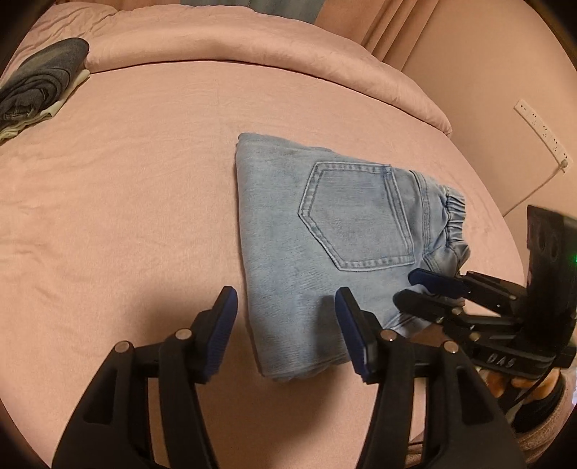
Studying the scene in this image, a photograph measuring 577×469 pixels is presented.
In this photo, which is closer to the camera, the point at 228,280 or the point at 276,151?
the point at 228,280

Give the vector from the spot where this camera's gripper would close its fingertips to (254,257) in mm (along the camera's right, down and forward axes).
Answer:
(-20, -23, 5)

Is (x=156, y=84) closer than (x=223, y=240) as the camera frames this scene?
No

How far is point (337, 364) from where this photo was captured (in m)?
0.123

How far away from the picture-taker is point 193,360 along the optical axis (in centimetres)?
6.5

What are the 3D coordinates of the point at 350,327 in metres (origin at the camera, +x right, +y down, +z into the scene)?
(0.027, 0.038, 0.086)

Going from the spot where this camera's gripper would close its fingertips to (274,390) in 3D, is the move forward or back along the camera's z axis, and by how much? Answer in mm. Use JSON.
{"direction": "back", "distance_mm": 26}

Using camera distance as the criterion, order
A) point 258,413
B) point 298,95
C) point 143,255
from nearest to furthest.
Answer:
point 258,413
point 143,255
point 298,95

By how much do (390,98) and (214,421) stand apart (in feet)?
2.481

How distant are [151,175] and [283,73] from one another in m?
0.413

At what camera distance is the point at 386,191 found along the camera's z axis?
0.611ft

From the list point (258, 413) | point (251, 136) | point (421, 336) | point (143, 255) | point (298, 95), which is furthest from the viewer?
point (298, 95)

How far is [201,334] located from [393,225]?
0.167 meters

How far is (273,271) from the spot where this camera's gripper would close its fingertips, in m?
0.017

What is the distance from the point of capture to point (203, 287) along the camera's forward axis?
0.127 metres

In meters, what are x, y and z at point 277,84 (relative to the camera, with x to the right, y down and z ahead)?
(-0.021, -0.293, 0.352)

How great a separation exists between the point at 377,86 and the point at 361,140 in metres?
0.351

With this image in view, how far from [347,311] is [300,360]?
43 mm

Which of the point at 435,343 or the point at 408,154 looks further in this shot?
the point at 408,154

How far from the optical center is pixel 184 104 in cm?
23.6

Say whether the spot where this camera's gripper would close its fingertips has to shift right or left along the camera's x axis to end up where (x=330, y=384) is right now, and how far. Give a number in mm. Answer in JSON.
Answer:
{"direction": "right", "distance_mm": 27}

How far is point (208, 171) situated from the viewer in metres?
0.180

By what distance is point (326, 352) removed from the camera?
0.376ft

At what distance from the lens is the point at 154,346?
0.227ft

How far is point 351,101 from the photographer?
16.65 inches

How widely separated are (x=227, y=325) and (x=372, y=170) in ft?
0.583

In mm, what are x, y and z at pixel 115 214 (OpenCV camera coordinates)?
(-130, -18, 130)
